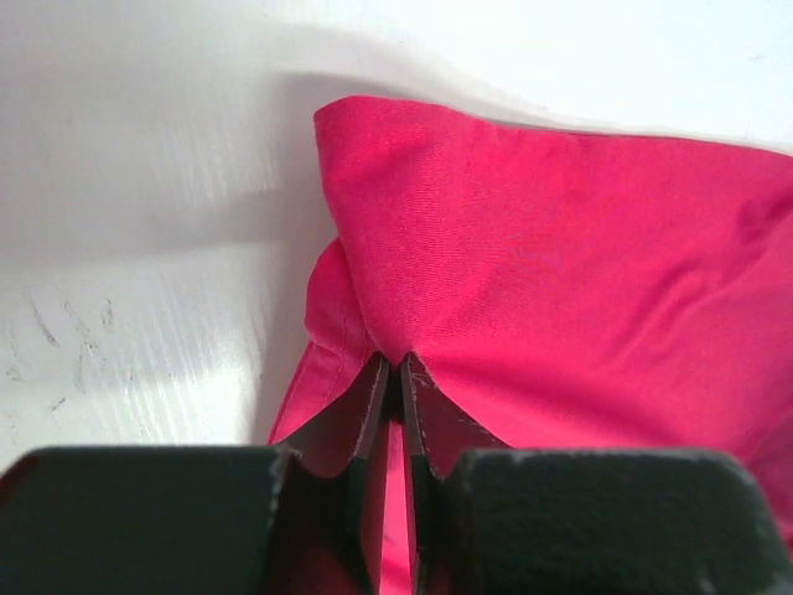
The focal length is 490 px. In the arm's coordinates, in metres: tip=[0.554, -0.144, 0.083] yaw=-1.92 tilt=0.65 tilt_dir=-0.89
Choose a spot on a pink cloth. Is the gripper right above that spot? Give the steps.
Pink cloth: at (587, 288)
Spot straight below the gripper: (374, 338)
Offset right in the image ≈ 0.116 m
Offset up in the image ≈ -0.003 m
Image right, in the arm's axes = (cos(yaw), sin(yaw)) = (cos(-1.92), sin(-1.92)) = (-0.342, -0.940)
Image up, in the arm's axes = (-sin(yaw), cos(yaw)) = (0.940, -0.342)
Move = offset right × image right + offset up × image up = 0.116 × (-0.342, -0.940) + (-0.003) × (0.940, -0.342) = (-0.042, -0.108) m
New position = tip + move = (0.554, -0.144) + (-0.042, -0.108) = (0.512, -0.252) m
Distance to move = √((-0.042)² + (-0.108)²) = 0.116 m
Lined up (within 0.02 m)? 0.116 ≥ 0.02, so no
